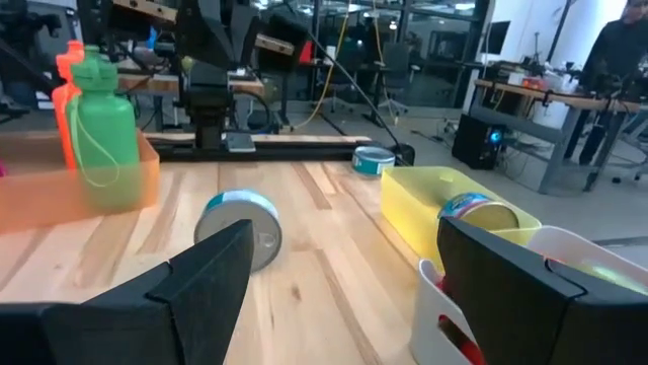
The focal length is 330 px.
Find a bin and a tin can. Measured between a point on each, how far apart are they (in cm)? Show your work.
Bin: pixel (419, 188), depth ~ 51.8 cm
Tin can: pixel (471, 207), depth ~ 36.5 cm
Difference in the image plane ~ 2.2 cm
Depth difference = 51.8 - 36.5 = 15.3 cm
Total distance = sqrt(difference in the image plane**2 + depth difference**2) = sqrt(2.2**2 + 15.3**2) = 15.5 cm
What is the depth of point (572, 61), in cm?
341.1
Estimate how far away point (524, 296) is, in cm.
6.8
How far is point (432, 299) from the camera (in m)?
0.237
